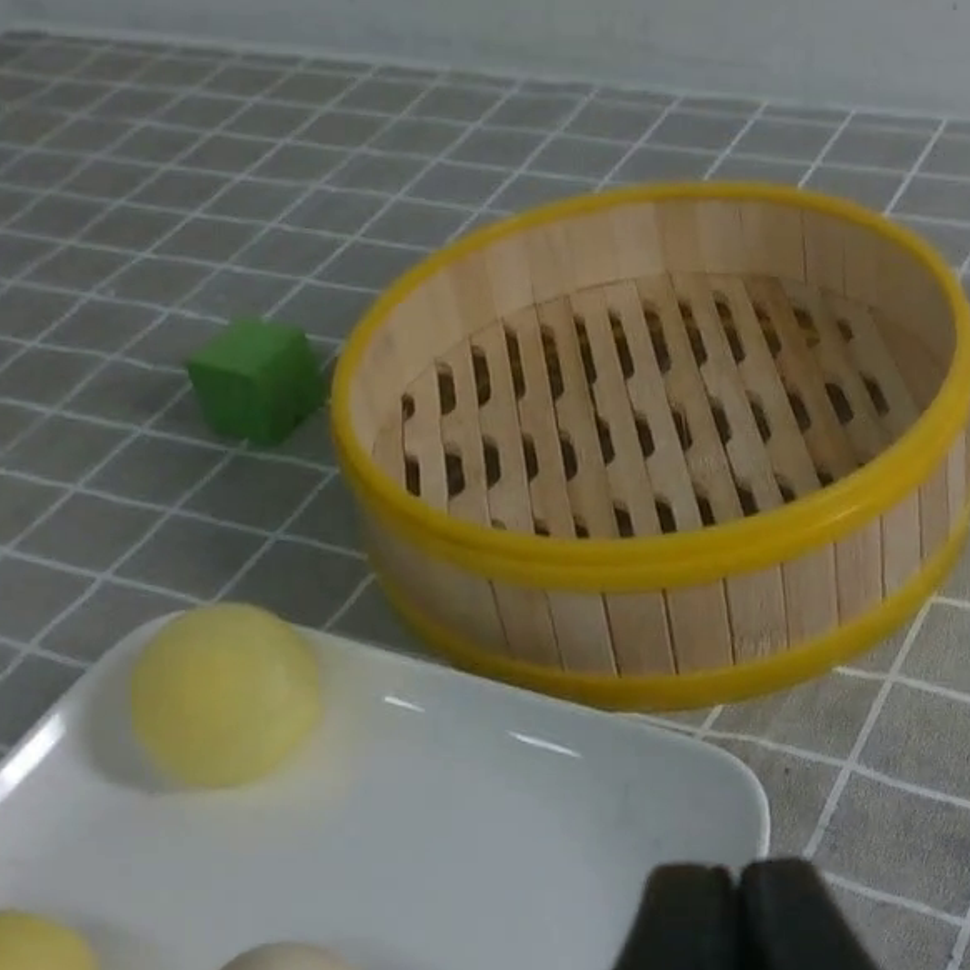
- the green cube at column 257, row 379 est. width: 0.05 metres
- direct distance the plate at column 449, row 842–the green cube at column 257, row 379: 0.24 metres
